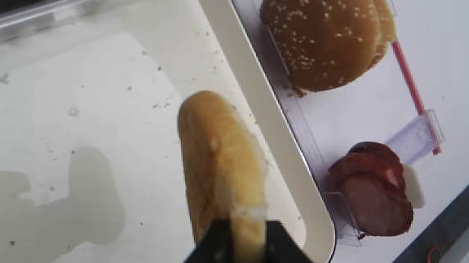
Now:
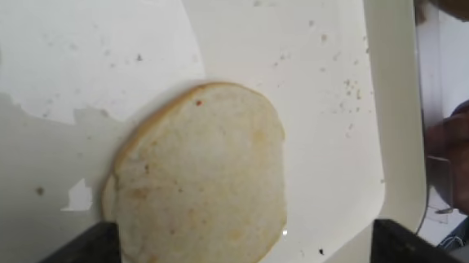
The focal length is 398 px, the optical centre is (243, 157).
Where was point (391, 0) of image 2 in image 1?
[258, 87]
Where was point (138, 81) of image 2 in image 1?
[74, 168]
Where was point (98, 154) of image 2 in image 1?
[50, 219]
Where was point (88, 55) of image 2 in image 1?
[38, 157]
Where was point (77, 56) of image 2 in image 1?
[31, 159]
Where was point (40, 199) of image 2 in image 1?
[13, 252]
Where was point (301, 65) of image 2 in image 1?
hidden
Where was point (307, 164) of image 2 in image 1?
hidden
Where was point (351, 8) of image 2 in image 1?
[234, 97]
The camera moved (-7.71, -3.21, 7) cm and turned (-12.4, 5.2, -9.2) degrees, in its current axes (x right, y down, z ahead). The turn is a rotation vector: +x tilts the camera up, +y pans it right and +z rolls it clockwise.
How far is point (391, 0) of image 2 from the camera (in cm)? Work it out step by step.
Match in image 1: (258, 87)
Lens distortion: small
Corrected for the turn = (258, 87) rotated by (12.4, -5.2, 9.2) degrees = (241, -6)
Parallax in x = 241 - 391 = -150 px
Pixels from centre = 241 - 243 = -2 px
Depth = (focal length × move right - pixels from centre × move ahead) / parallax = (398 × (-7.71) - (-2) × 7) / (-150) = (-3068.58 - (-14)) / (-150) = -3054.58 / (-150) = 20.4 cm
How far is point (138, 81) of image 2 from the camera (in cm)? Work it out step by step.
Match in image 1: (74, 168)
Lens distortion: small
Corrected for the turn = (74, 168) rotated by (12.4, -5.2, 9.2) degrees = (32, 47)
Parallax in x = 32 - 138 = -106 px
Pixels from centre = 32 - 243 = -211 px
Depth = (focal length × move right - pixels from centre × move ahead) / parallax = (398 × (-7.71) - (-211) × 7) / (-106) = (-3068.58 - (-1477)) / (-106) = -1591.58 / (-106) = 15.0 cm
